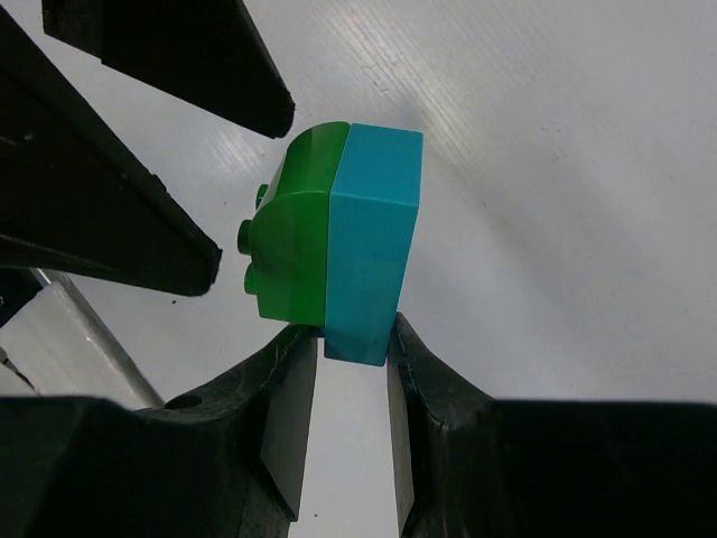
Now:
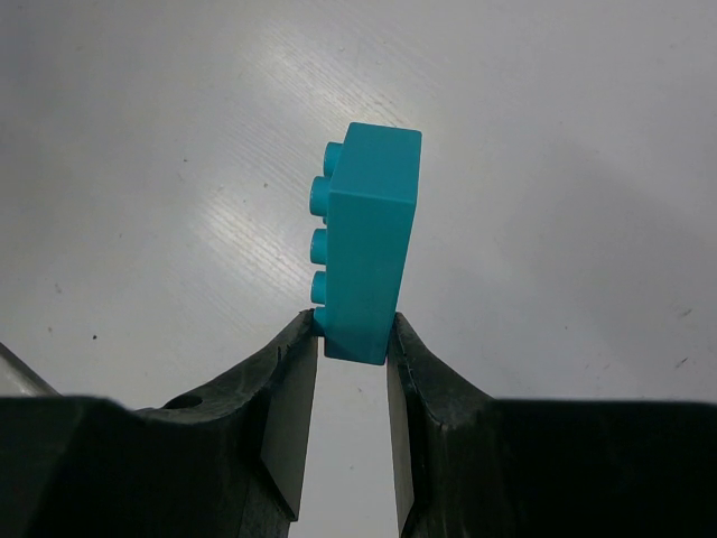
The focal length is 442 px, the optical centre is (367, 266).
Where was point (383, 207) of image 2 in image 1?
moved
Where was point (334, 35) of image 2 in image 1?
[514, 43]
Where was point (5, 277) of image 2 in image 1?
hidden
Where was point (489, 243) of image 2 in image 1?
[625, 304]
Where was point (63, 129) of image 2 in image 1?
hidden
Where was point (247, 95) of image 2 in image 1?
[400, 86]
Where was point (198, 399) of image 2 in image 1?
on the gripper
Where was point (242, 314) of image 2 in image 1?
hidden
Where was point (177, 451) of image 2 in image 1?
on the gripper
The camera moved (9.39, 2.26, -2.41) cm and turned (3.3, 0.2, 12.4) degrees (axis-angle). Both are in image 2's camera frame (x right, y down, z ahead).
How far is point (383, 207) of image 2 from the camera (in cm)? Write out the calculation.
Same point in image 1: it moved, so can't triangulate
Estimated depth ≈ 9.4 cm
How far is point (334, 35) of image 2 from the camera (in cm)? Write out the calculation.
Same point in image 1: (514, 43)
Lens distortion: small
Corrected for the turn = (514, 43) rotated by (-3.3, -0.2, -12.4) degrees = (461, 49)
Parallax in x = 461 − 334 = 127 px
Pixels from centre = 461 − 367 = 94 px
Depth = (focal length × move right − pixels from centre × move ahead) / parallax = (442 × 9.39 − 94 × (-2.41)) / 127 = (4150.38 − (-226.54)) / 127 = 4376.92 / 127 = 34.5 cm
